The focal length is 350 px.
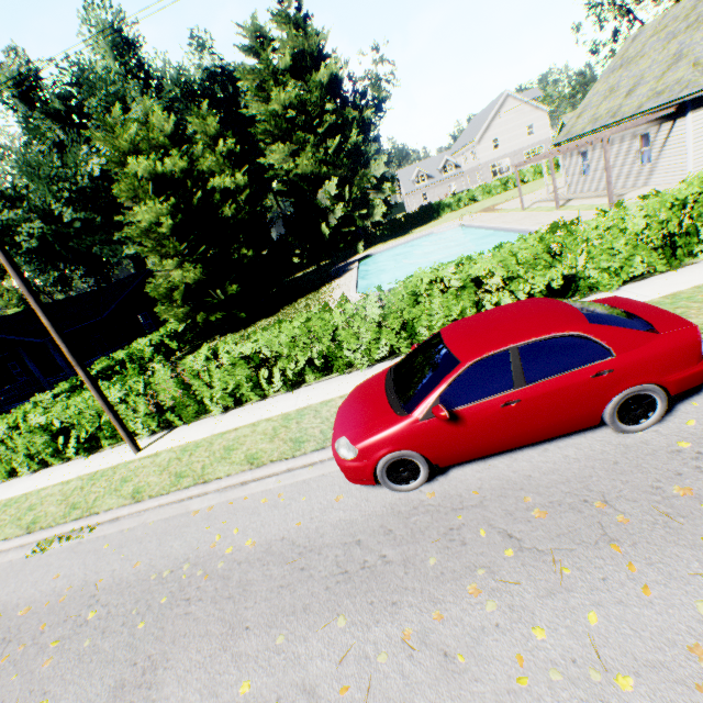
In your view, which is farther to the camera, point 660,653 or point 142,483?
point 142,483

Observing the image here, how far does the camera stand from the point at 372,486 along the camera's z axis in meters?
5.25

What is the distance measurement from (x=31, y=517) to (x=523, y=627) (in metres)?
10.1

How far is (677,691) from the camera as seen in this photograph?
241 centimetres

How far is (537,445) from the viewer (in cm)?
485

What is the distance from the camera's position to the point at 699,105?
48.0 ft

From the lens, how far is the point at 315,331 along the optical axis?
380 inches

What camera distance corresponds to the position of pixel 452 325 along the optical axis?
17.9ft

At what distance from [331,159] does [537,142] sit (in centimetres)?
3465

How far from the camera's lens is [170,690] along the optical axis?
11.7ft

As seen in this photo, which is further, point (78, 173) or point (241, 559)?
point (78, 173)

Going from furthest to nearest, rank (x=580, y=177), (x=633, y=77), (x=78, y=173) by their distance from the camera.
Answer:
(x=78, y=173) > (x=580, y=177) > (x=633, y=77)

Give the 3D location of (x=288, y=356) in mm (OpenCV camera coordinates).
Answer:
(-1784, 140, 9930)

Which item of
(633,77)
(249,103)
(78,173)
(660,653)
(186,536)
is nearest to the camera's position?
(660,653)

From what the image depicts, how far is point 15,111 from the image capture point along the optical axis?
32.3 metres

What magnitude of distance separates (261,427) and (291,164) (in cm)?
3611

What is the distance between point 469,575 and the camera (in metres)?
3.59

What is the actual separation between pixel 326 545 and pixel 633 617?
3132 millimetres

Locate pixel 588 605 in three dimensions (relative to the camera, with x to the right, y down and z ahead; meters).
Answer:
(2.03, 2.18, 3.01)

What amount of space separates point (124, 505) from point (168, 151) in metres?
21.9

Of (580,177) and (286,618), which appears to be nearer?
(286,618)

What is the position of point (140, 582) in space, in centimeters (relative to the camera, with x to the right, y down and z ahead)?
(-308, 336, 511)

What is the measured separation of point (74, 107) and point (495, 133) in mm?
50707
